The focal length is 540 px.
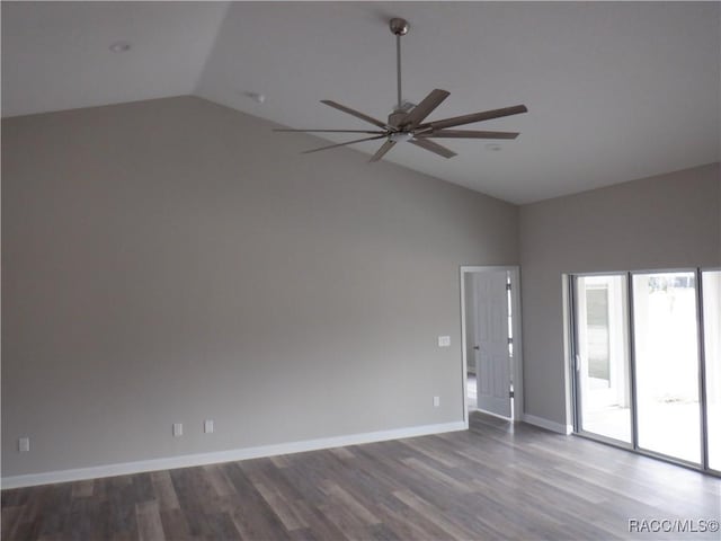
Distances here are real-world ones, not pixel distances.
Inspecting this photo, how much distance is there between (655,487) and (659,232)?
8.06 ft

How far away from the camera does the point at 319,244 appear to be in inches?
251

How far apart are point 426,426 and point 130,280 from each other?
12.9ft

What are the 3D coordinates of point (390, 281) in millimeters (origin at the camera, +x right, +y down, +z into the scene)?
(371, 133, 6727)

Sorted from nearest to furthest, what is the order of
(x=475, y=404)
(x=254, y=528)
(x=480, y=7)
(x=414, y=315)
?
(x=480, y=7), (x=254, y=528), (x=414, y=315), (x=475, y=404)

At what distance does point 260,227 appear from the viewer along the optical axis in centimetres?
610

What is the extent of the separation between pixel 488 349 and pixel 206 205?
4.44 meters

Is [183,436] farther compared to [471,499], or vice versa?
[183,436]

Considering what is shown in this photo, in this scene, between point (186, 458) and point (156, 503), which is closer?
point (156, 503)

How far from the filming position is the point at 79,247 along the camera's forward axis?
17.6ft

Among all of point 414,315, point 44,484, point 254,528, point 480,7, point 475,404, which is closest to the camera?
point 480,7

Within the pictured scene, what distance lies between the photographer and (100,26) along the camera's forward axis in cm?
385

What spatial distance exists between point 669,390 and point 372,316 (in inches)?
129

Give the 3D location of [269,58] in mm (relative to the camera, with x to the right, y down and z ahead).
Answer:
(-781, -1828, 4656)

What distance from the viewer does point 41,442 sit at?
516 cm

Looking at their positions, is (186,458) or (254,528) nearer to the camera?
(254,528)

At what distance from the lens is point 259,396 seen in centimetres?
599

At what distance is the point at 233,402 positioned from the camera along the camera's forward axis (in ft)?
19.3

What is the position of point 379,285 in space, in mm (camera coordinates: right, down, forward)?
(229, 187, 6660)

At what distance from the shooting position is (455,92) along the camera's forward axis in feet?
15.1

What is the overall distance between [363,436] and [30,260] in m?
4.02

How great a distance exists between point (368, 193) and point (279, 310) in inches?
71.4

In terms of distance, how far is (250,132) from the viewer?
6109 mm
